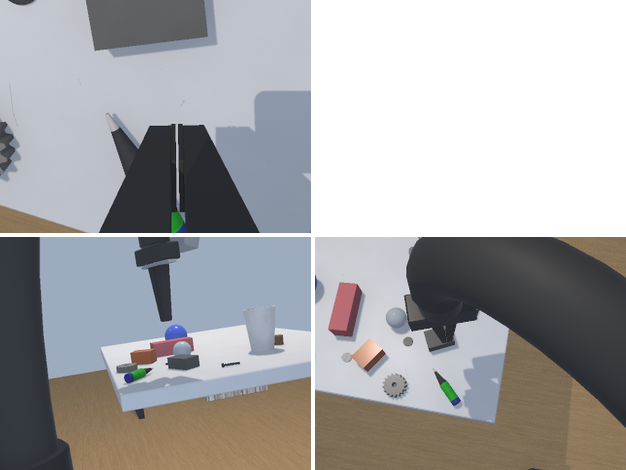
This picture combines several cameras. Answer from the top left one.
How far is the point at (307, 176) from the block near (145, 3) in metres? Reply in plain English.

The real-world distance between the point at (307, 176) and the block near (145, 3) is approximately 0.141 metres.

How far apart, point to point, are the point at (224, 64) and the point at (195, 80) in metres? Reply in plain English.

Measured in 3D, the distance from the point at (224, 64) to the point at (195, 80) is 0.018 metres.

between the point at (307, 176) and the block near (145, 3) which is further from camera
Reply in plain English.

Between the point at (307, 176) and the block near (145, 3), the one lying at greater depth is the point at (307, 176).

